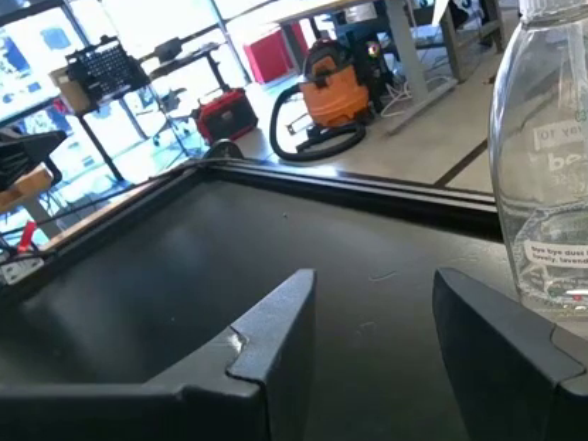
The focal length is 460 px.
**If you measured straight from the spot at pixel [146, 38] to the spot at pixel [394, 129] with a ruler, what would you get?
[A] 1.3 m [B] 2.4 m**
B

**Judging from the image, how far is the spot at pixel [14, 38] from the spot at pixel [557, 200]?
[A] 2.8 m [B] 1.7 m [C] 4.5 m [D] 1.1 m**
C

**Which sits further from the lens, the spot at pixel [146, 38] or the spot at pixel [394, 129]?
[A] the spot at pixel [146, 38] [B] the spot at pixel [394, 129]**
A

**The spot at pixel [257, 236] — depth?
[A] 0.3 m [B] 0.5 m [C] 0.4 m**
B

**Next, the distance between the spot at pixel [257, 236] and the spot at pixel [275, 396].
[A] 0.5 m [B] 0.9 m**
A

**Guess how far the spot at pixel [14, 38] is from the lens.
[A] 3.8 m [B] 7.5 m**
A

**Estimate the distance between the camera and the spot at pixel [43, 53].
[A] 3.9 m [B] 1.8 m**
A

